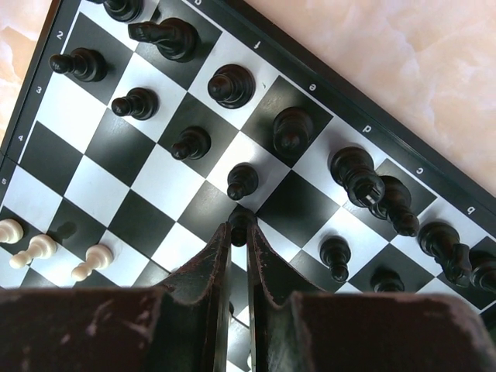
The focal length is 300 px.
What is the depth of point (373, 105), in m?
0.14
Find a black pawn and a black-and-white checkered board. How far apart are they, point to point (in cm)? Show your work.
Black pawn: at (85, 63), depth ≈ 14.2 cm
Black-and-white checkered board: at (97, 177), depth ≈ 17.0 cm
Offset in the image plane ≈ 5.3 cm
Depth offset = 17.0 − 14.2 = 2.8 cm
Straight-line distance = √(offset in the image plane² + depth offset²) = √(5.3² + 2.8²) = 6.0 cm
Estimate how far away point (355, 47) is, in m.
0.14
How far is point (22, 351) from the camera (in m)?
0.03
